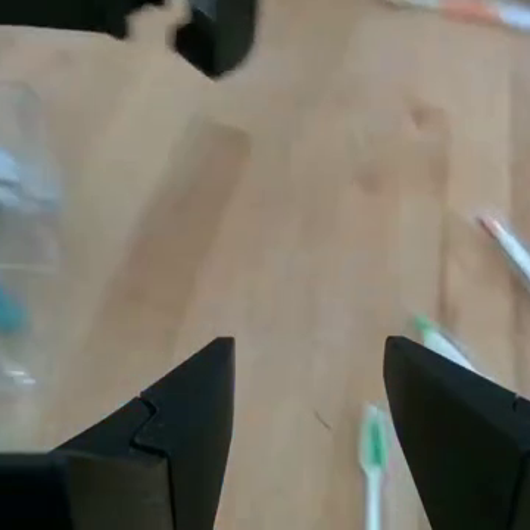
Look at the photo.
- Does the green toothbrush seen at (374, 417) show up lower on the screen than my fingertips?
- Yes
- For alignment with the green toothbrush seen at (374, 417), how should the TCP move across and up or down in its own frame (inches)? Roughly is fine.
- Right by 2 inches, down by 4 inches
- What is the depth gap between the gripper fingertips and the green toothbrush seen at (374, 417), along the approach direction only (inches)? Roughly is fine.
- Approx. 4 inches
